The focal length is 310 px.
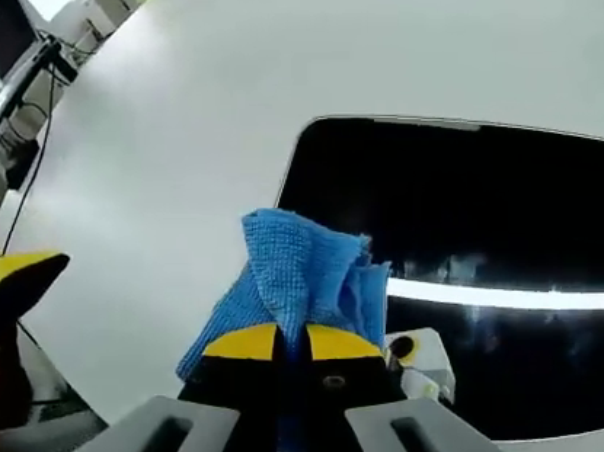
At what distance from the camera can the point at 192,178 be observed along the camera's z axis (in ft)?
0.686

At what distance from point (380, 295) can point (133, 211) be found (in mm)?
194

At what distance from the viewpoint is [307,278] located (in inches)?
4.64

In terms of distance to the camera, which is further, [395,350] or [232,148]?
[232,148]

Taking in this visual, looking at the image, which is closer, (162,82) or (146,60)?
(162,82)

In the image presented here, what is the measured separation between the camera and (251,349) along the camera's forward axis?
91 mm

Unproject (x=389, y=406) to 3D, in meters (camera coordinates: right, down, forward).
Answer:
(0.023, 0.046, 0.066)

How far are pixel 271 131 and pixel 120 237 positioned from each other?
5.67 inches

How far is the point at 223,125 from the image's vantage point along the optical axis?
0.728ft

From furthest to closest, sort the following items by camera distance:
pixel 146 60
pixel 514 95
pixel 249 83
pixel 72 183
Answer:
1. pixel 146 60
2. pixel 72 183
3. pixel 249 83
4. pixel 514 95

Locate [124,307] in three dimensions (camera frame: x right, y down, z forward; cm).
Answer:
(-12.1, 6.1, 18.3)

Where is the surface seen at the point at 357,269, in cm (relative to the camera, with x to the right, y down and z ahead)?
(2.3, 1.8, 12.4)

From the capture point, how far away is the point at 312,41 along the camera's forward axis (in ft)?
0.771

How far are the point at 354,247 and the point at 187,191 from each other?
13.5cm

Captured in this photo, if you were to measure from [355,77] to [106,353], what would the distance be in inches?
10.54

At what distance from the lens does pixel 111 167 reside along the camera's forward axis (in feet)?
0.836

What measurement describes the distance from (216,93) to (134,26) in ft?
1.545

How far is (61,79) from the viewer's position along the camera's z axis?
619 millimetres

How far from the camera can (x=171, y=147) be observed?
233 millimetres

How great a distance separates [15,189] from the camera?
348 millimetres

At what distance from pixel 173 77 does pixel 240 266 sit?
0.244 meters

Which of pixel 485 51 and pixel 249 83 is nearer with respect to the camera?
pixel 485 51

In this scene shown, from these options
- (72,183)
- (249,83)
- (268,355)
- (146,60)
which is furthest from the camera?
(146,60)
